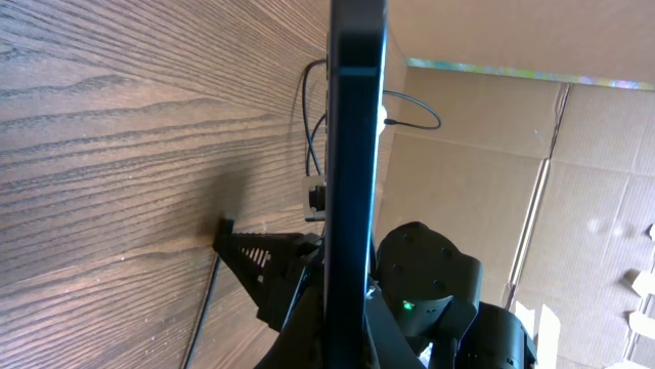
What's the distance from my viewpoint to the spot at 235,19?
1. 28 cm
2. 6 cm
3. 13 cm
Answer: 1
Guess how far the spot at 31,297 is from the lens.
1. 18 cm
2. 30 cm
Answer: 1
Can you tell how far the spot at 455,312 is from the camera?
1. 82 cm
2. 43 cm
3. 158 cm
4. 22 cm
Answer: 4
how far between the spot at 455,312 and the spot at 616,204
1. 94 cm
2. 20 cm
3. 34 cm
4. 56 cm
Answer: 1
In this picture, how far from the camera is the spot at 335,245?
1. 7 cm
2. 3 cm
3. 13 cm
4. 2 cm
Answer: 1
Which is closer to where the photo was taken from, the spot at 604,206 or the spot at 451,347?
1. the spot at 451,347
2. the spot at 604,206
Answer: 1
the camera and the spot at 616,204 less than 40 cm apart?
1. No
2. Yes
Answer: 1
